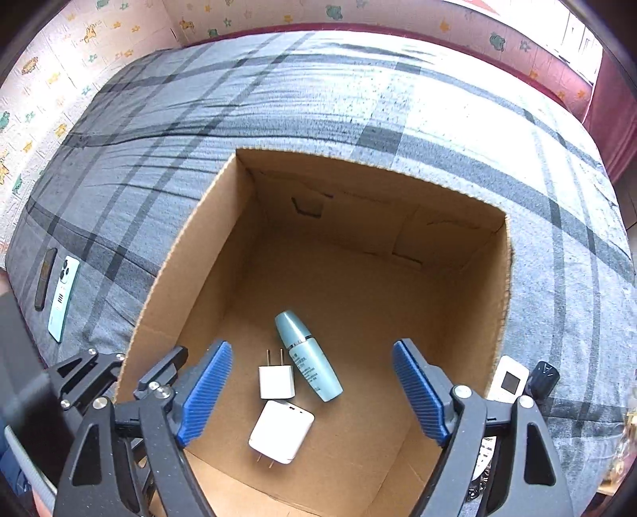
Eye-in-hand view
[INFO] the teal bottle_width: 3 cm
[INFO] closer to viewer the bed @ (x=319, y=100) vs the teal bottle: the teal bottle
[INFO] line length the bed to the cardboard box @ (x=458, y=318): 40 cm
